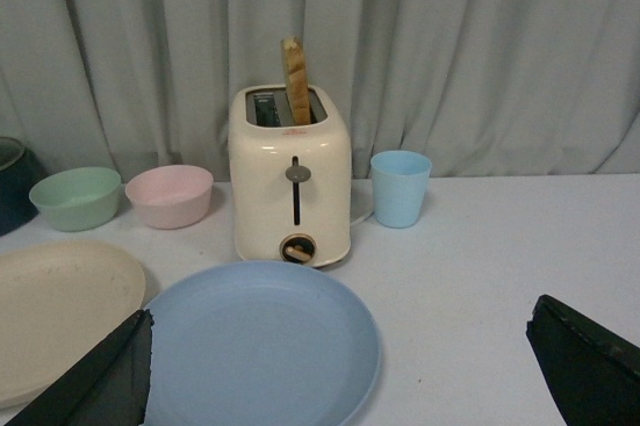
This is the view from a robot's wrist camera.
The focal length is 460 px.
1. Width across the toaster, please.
124 millimeters
